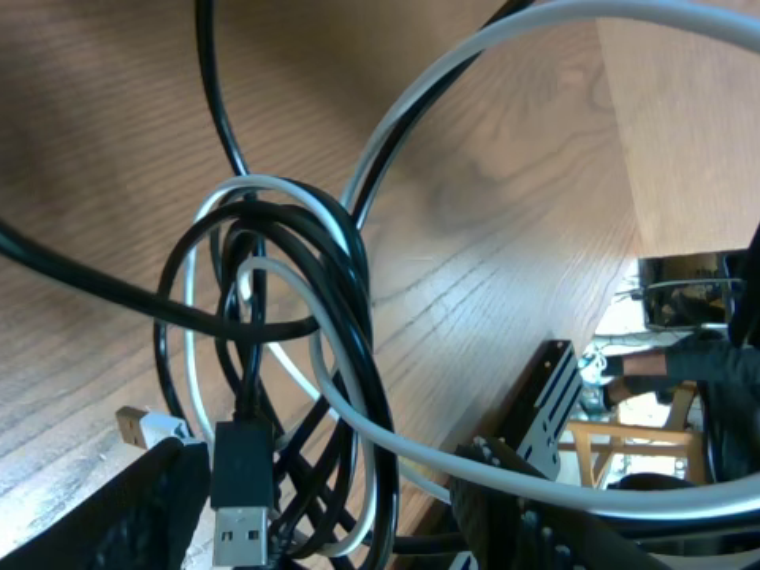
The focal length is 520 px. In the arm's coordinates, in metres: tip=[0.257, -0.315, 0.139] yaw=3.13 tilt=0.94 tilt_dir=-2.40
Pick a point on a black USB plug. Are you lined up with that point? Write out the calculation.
Black USB plug: at (243, 445)
Where the gripper would land if lowered straight down: (252, 449)
Error right in the picture: about -0.002 m
Error up in the picture: about 0.001 m
Picture right, in the arm's axes = (cos(yaw), sin(yaw)) = (cos(3.13), sin(3.13)) = (-1.000, 0.012)
Picture up, in the arm's axes = (-sin(yaw), cos(yaw)) = (-0.012, -1.000)
Move = error right * picture right + error up * picture up = -0.002 * (-1.000, 0.012) + 0.001 * (-0.012, -1.000) = (0.002, -0.001) m
New position = tip + move = (0.257, -0.315) + (0.002, -0.001) = (0.259, -0.316) m
Length of the move = sqrt(0.002^2 + (-0.001)^2) = 0.002 m
Lined up (within 0.02 m)? 0.002 < 0.02, so yes
